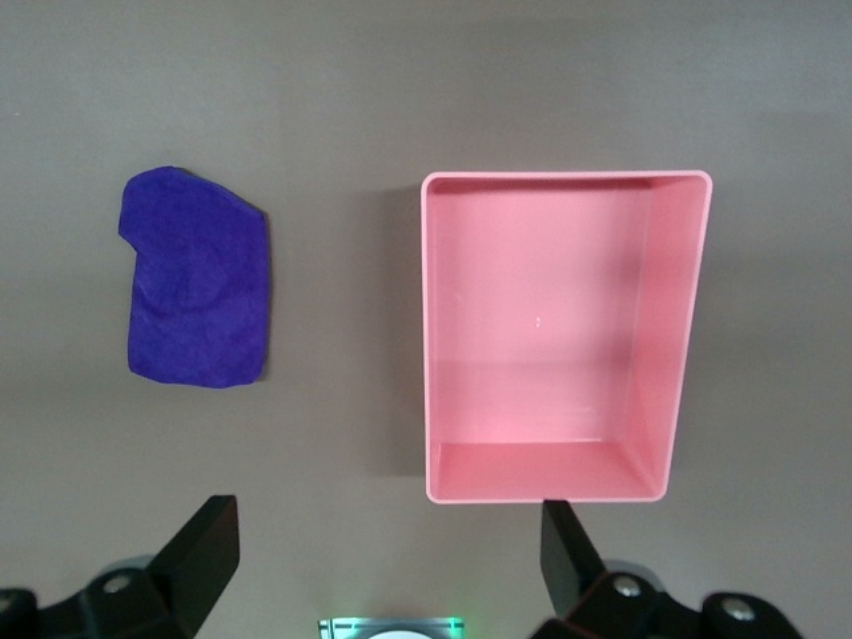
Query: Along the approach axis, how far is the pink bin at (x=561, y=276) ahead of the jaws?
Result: 15.4in
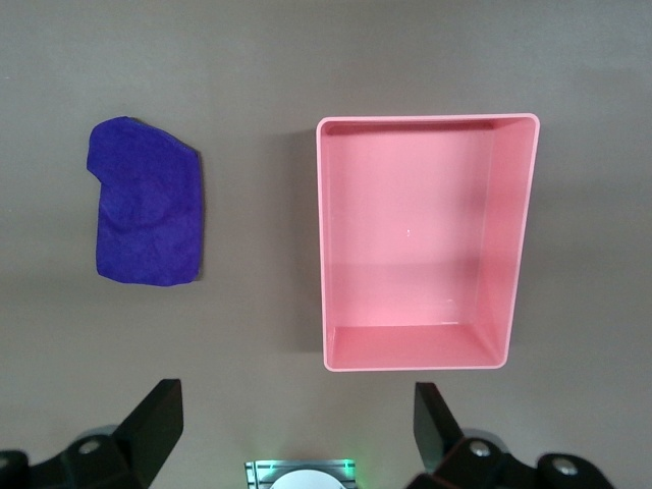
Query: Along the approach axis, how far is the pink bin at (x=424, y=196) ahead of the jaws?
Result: 15.4in
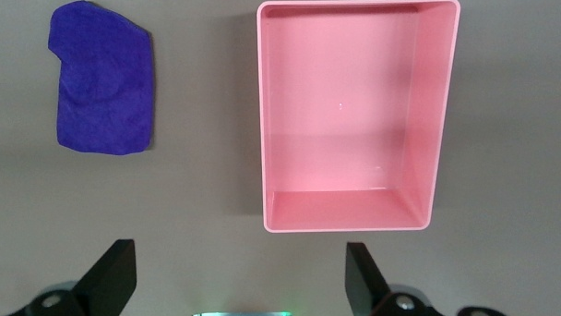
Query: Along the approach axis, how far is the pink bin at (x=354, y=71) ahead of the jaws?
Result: 15.3in
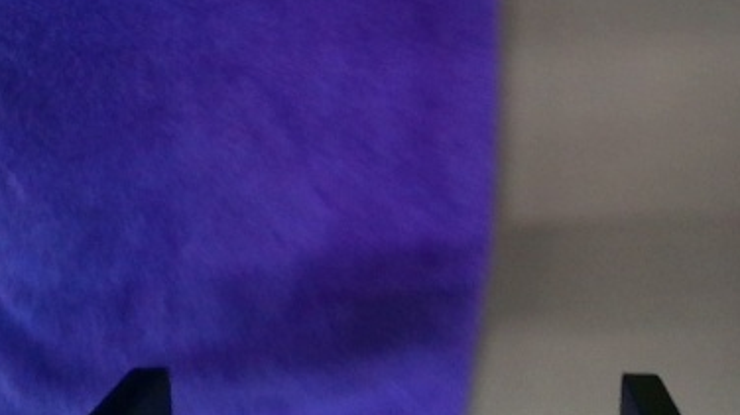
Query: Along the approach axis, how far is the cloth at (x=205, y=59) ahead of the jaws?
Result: 1.2in
